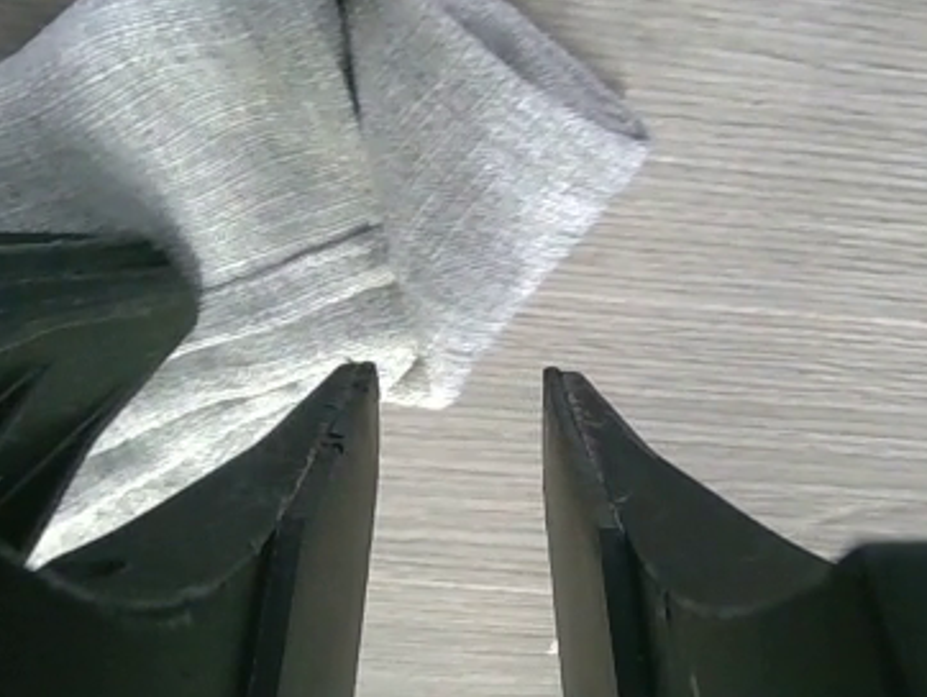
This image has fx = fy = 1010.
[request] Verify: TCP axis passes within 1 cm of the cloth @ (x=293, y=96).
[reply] nope
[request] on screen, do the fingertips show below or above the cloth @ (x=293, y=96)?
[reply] below
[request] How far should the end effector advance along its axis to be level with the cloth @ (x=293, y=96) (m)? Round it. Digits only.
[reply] 0.04
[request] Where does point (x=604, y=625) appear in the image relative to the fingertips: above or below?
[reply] below
